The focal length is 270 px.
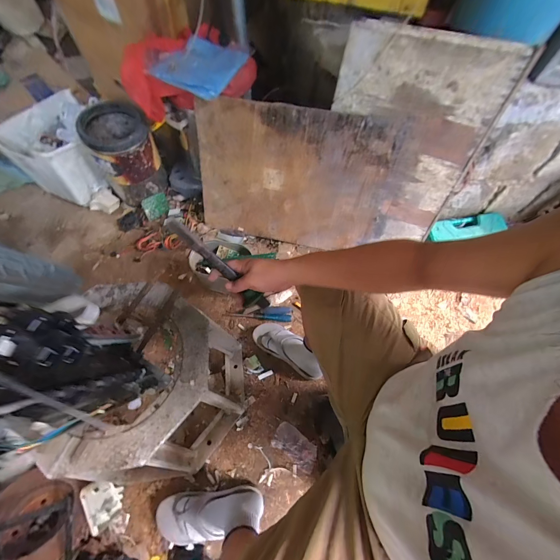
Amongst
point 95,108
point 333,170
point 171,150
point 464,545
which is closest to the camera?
point 464,545

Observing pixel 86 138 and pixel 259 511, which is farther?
pixel 86 138

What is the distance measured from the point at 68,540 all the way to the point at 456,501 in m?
0.781

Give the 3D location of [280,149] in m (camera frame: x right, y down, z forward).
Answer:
(0.003, -0.468, 0.952)

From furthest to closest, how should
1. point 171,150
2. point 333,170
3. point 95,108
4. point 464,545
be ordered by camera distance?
point 171,150, point 95,108, point 333,170, point 464,545

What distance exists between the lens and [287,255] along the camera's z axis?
1.139 meters

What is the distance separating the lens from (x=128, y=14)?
2.932ft

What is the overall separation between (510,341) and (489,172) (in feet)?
3.452

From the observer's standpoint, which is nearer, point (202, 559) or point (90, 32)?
point (202, 559)

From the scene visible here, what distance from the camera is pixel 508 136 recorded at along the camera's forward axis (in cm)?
85.9

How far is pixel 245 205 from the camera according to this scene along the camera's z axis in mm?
1129

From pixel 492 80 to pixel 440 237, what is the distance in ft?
1.764

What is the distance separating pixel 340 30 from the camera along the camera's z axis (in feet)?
2.936

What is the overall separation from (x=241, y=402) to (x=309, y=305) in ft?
1.663

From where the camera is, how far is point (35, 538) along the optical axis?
66.6 centimetres

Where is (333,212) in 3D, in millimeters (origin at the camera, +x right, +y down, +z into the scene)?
(209, -263, 1039)

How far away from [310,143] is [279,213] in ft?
0.932

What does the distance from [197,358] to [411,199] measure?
86.1 centimetres

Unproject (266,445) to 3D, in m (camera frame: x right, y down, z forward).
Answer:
(-0.043, 0.505, 0.811)

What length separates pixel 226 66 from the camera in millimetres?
952

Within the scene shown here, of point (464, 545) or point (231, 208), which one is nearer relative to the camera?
point (464, 545)

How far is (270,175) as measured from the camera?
102.0 cm

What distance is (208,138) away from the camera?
38.95 inches
